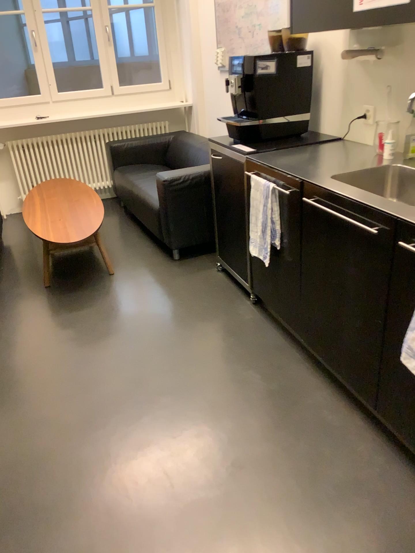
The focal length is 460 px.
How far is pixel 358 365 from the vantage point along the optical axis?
5.95 ft

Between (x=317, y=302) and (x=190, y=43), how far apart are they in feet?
11.6

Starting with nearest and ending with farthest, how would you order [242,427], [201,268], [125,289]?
[242,427], [125,289], [201,268]

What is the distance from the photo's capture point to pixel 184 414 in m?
1.97

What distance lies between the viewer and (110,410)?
6.65ft

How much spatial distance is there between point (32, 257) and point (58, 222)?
64 centimetres

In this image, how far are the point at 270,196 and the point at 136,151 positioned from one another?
105 inches

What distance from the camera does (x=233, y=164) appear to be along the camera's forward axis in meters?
2.60

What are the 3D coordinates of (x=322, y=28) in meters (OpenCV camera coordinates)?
(0.50, -1.04, 1.98)

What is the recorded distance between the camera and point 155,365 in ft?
7.56

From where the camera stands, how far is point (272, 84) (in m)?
2.51

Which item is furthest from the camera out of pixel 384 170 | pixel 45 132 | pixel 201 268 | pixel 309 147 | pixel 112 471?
pixel 45 132

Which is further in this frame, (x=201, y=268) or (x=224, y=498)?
(x=201, y=268)

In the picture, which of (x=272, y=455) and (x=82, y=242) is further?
(x=82, y=242)

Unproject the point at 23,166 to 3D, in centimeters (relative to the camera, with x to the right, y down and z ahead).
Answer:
(-180, -103, 454)

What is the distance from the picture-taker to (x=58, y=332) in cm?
264

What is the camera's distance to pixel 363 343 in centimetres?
175

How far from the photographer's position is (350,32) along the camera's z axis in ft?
7.30

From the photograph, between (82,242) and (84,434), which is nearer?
(84,434)

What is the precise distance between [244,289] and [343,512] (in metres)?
1.60

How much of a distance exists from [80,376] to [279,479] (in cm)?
110

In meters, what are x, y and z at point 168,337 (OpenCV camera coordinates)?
(-0.21, 0.36, 2.52)

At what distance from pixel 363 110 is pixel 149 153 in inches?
105
